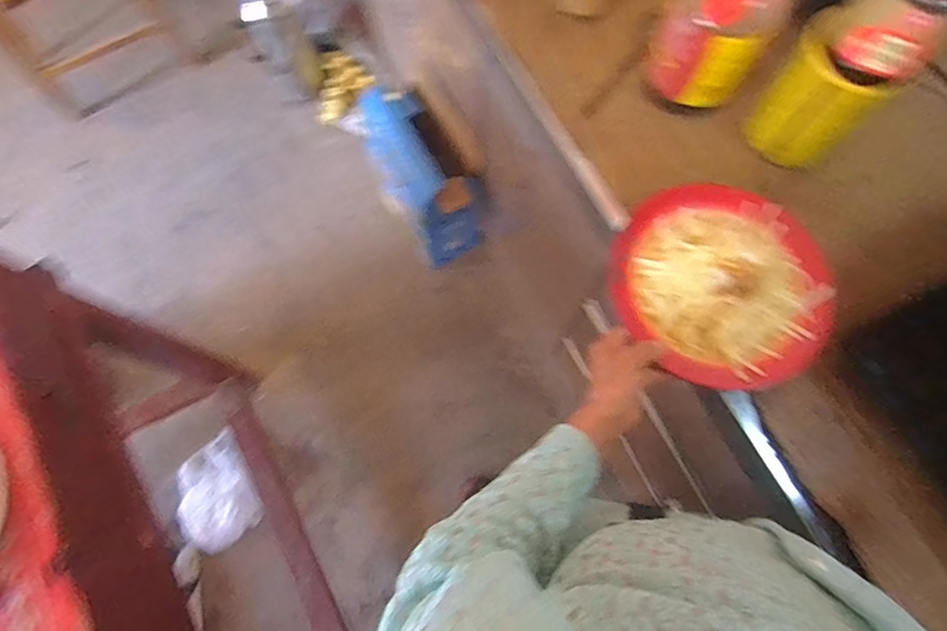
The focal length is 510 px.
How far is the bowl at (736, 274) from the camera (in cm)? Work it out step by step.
Edges: (608, 286), (835, 286)
Actual size ~ 25.1 cm
Size in pixels = 835 - 608 = 227 px
Depth = focal length * actual size / size in pixels = 510 * 25.1 / 227 = 56.4 cm
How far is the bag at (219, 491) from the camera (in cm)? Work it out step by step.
Edges: (193, 454), (235, 543)
Actual size ~ 24.4 cm
Size in pixels = sqrt((235 - 193)**2 + (543 - 454)**2) = 98 px
Depth = focal length * actual size / size in pixels = 510 * 24.4 / 98 = 127.0 cm
